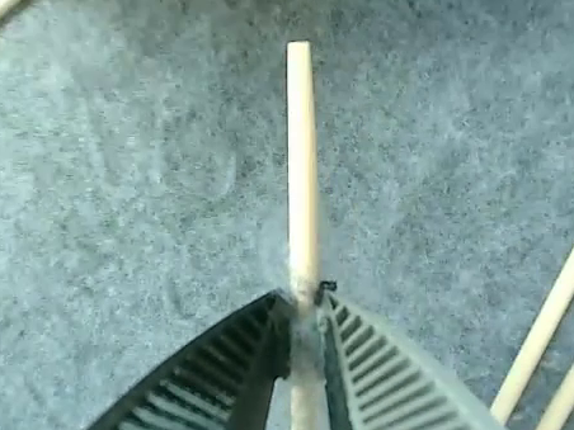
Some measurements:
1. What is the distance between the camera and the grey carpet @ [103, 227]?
~0.189m.
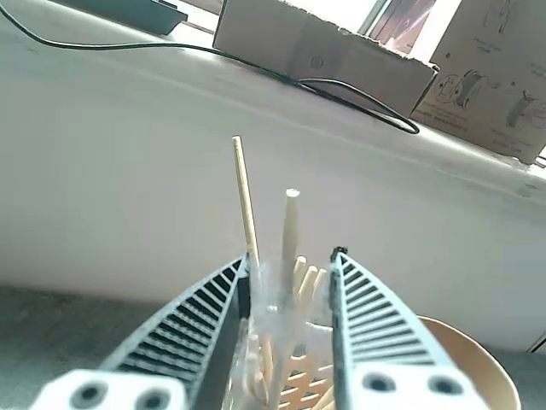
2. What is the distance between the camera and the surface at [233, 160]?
~0.366m.
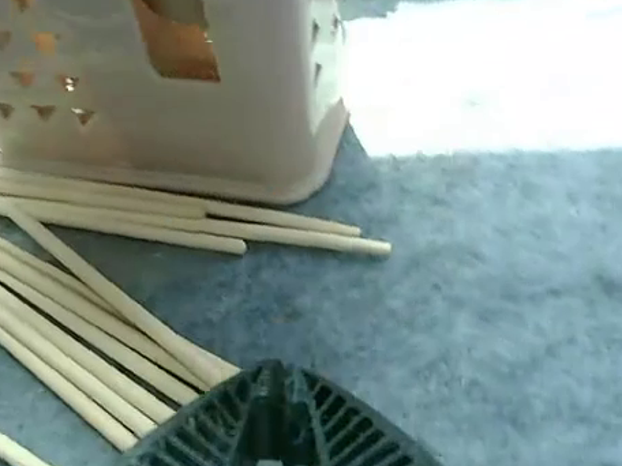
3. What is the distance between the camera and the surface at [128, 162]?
~0.240m.
